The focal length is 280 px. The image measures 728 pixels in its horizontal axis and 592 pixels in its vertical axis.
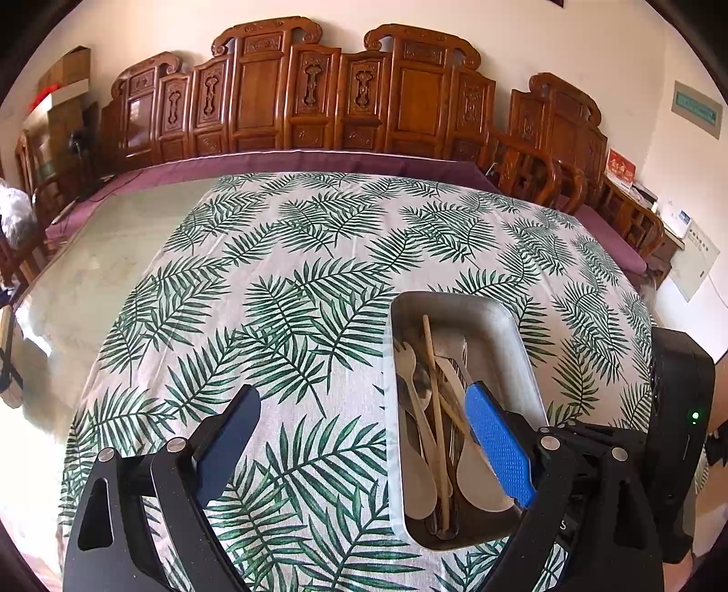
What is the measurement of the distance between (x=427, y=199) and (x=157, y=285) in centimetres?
49.8

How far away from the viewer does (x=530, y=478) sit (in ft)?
0.200

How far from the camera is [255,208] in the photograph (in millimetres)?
441

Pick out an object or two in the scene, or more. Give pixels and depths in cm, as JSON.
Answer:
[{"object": "tray", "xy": [504, 345], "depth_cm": 24.9}, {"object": "chopstick", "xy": [432, 378], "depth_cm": 23.0}, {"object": "tablecloth", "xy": [291, 283], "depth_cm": 32.3}]

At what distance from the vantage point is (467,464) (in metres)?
0.179

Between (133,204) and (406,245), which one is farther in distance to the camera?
(133,204)

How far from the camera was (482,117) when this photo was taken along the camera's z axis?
38.31 inches

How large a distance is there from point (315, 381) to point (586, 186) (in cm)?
97.4

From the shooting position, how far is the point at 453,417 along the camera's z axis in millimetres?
208

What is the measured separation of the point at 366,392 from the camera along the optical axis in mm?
239

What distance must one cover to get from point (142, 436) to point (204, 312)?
15.4 cm

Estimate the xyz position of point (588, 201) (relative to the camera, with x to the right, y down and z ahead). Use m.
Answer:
(1.287, -0.618, 1.126)

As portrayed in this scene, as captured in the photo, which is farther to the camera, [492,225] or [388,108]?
[388,108]

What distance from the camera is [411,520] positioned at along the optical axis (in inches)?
5.90

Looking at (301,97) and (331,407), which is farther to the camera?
(301,97)

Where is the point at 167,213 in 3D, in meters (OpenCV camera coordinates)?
(-0.384, -0.188, 0.426)

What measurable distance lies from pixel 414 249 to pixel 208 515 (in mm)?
395

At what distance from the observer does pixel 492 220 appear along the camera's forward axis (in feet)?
1.627
